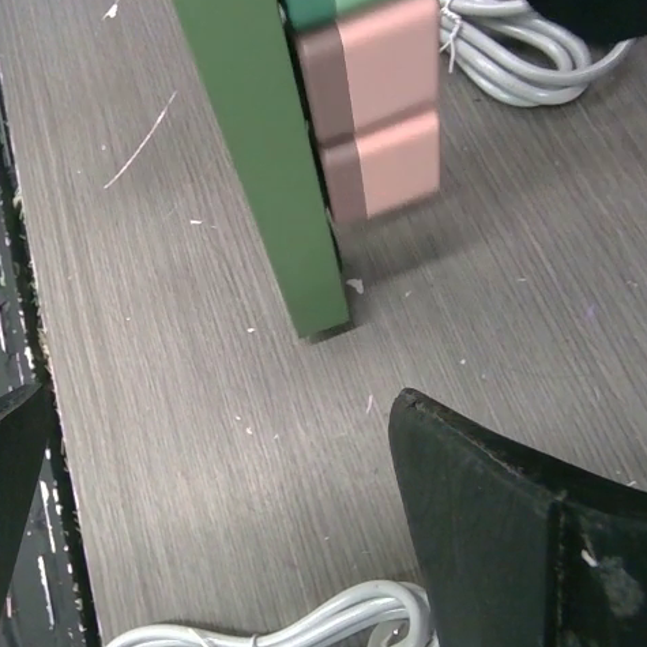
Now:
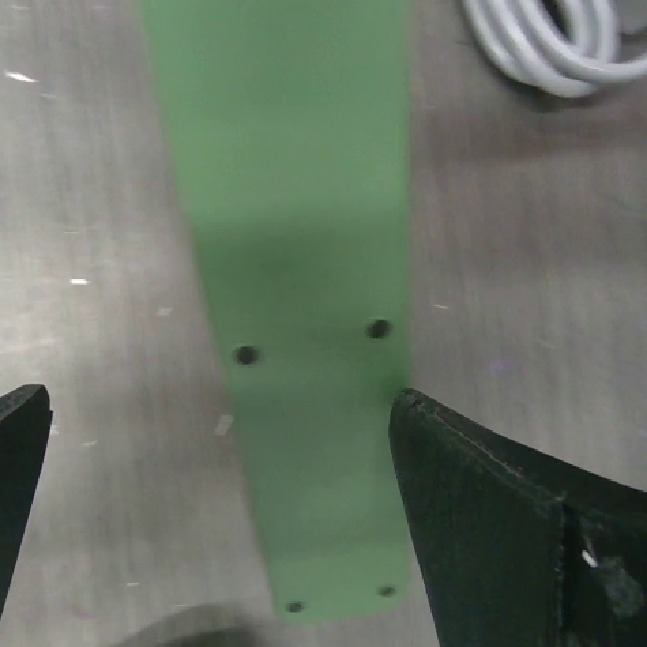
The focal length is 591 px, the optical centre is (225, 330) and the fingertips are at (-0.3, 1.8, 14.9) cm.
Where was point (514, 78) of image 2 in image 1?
[524, 106]
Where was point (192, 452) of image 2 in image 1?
[353, 434]
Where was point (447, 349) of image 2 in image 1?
[539, 309]
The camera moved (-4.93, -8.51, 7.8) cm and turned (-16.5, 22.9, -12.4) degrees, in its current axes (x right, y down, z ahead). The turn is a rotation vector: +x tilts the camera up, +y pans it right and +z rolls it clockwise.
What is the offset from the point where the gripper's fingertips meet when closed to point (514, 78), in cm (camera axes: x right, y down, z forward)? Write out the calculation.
Match in image 1: (524, 106)
Lens distortion: small
Corrected for the turn = (524, 106) rotated by (16.5, -22.9, 12.4) degrees = (345, -21)
Parallax in x = 345 - 514 = -169 px
Pixels from centre = 345 - 225 = 120 px
Depth = (focal length * move right - pixels from centre * move ahead) / parallax = (591 * (-4.93) - 120 * 7.8) / (-169) = (-2913.63 - 936) / (-169) = -3849.63 / (-169) = 22.8 cm
Right of the camera: about 11.3 cm
Down from the camera: about -9.8 cm
Offset = (right, down, depth) - fingertips = (11.3, -9.8, 22.8) - (-0.3, 1.8, 14.9) = (11.6, -11.6, 7.9) cm
Between the fingers? no
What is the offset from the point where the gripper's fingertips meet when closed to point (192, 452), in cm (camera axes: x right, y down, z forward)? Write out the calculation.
Match in image 1: (353, 434)
Lens distortion: small
Corrected for the turn = (353, 434) rotated by (16.5, -22.9, 12.4) degrees = (107, 260)
Parallax in y = 260 - 452 = -192 px
Pixels from centre = 260 - 330 = -70 px
Depth = (focal length * move down - pixels from centre * move ahead) / parallax = (591 * (-8.51) - (-70) * 7.8) / (-192) = (-5029.41 - (-546)) / (-192) = -4483.41 / (-192) = 23.4 cm
Right of the camera = (x - centre x) * depth / focal length = (192 - 225) * 23.4 / 591 = -1.3 cm
Down from the camera = (y - centre y) * depth / focal length = (452 - 330) * 23.4 / 591 = 4.8 cm
Offset = (right, down, depth) - fingertips = (-1.3, 4.8, 23.4) - (-0.3, 1.8, 14.9) = (-1.0, 3.0, 8.5) cm
Between the fingers? no
